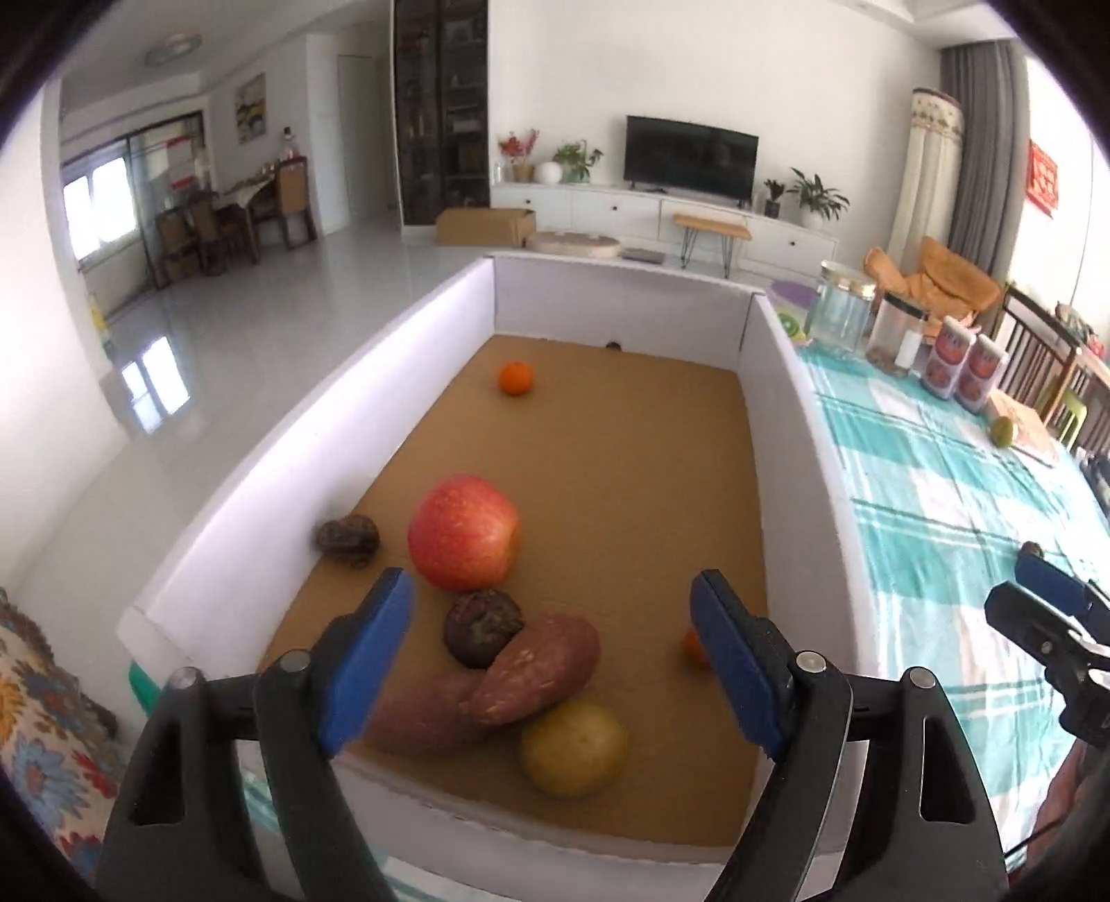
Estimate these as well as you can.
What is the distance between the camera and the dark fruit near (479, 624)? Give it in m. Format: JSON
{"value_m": 0.21}
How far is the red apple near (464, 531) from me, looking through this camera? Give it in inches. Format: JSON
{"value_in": 8}
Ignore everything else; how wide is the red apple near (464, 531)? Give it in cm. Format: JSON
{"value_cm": 6}
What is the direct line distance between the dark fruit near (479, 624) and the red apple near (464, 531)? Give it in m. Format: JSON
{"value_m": 0.05}
